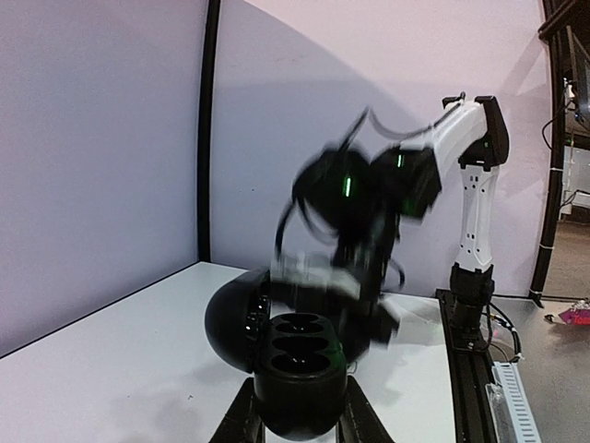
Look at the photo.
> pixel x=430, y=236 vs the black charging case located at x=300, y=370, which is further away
pixel x=430, y=236
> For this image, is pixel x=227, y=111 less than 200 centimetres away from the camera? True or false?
true
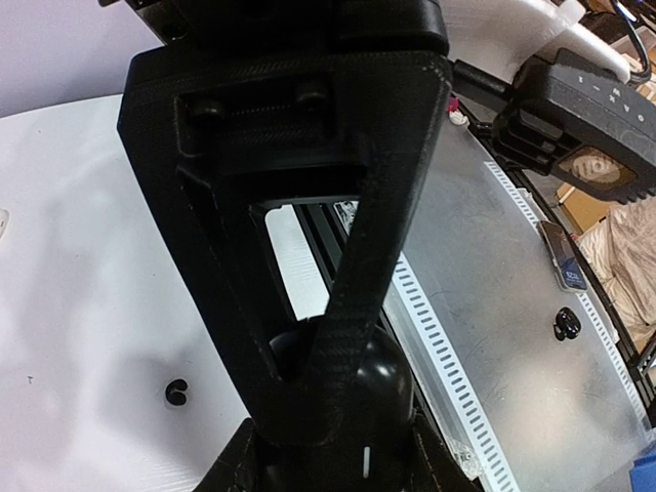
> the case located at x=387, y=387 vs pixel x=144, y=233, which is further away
pixel x=144, y=233
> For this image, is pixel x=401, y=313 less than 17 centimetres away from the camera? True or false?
false
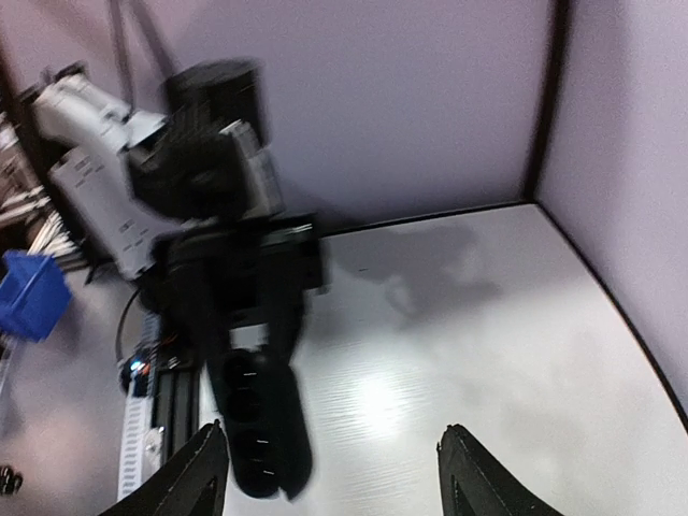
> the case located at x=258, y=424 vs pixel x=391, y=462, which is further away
pixel x=391, y=462
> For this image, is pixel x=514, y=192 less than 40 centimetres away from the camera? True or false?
false
